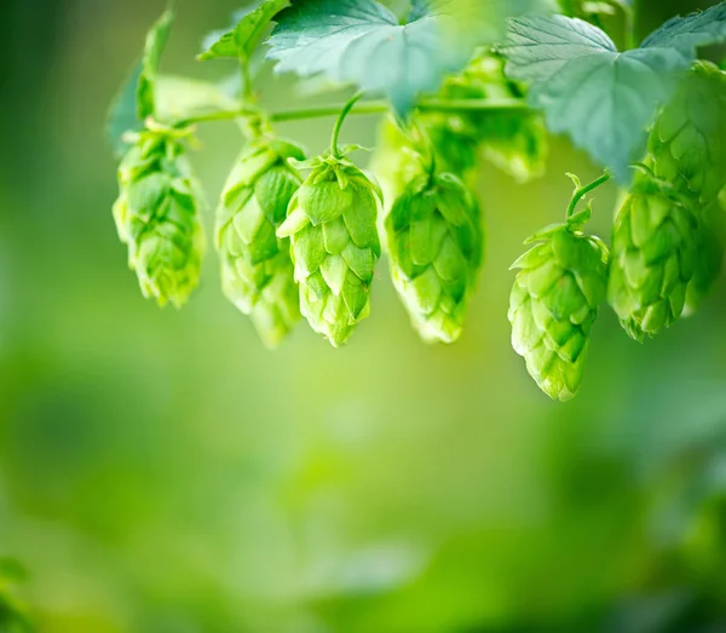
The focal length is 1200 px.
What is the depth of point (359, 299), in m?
0.251
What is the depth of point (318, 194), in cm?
24.7
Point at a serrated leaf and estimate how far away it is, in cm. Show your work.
Location: (593, 84)
Endpoints: (511, 30), (649, 122)
Span in pixels = sqrt((649 - 511)**2 + (122 - 30)**2) = 166 px
Real span ~ 3.1 cm
Distance = focal length * real span / span in pixels = 1200 * 3.1 / 166 = 22.4 cm
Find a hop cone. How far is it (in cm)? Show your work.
Location: (260, 240)
Endpoints: (258, 141), (265, 344)
Span in pixels = sqrt((265 - 258)**2 + (344 - 141)**2) = 203 px
Real span ~ 4.5 cm
Distance = focal length * real span / span in pixels = 1200 * 4.5 / 203 = 26.6 cm
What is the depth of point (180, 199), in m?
0.275
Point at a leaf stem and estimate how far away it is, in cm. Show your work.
Location: (364, 109)
Endpoints: (176, 124), (526, 104)
Span in pixels = sqrt((526 - 176)**2 + (124 - 104)**2) = 351 px
Real span ~ 8.5 cm
Distance = focal length * real span / span in pixels = 1200 * 8.5 / 351 = 29.1 cm
